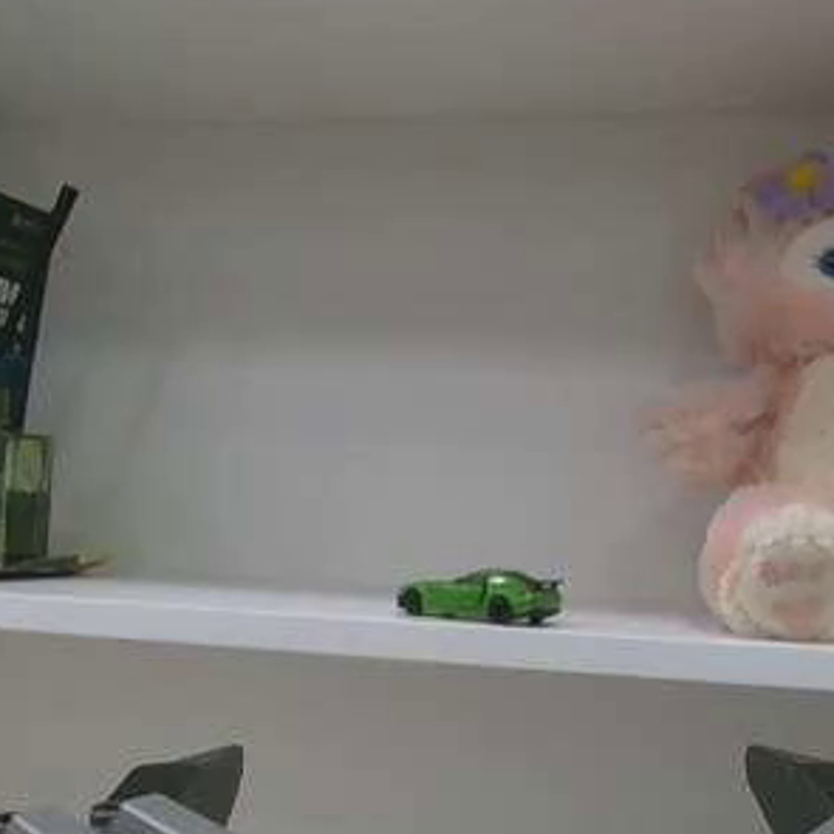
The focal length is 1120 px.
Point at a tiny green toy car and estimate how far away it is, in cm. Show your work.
Position in the image: (496, 595)
Edges: (406, 587), (560, 603)
Apparent size = sqrt((560 - 406)^2 + (603 - 587)^2) = 155 px
True size ≈ 7.6 cm
Distance from the camera = focal length * true size / apparent size = 1120 * 7.6 / 155 = 54.9 cm
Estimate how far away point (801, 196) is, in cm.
62.4
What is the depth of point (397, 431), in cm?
75.5
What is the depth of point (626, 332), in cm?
72.5
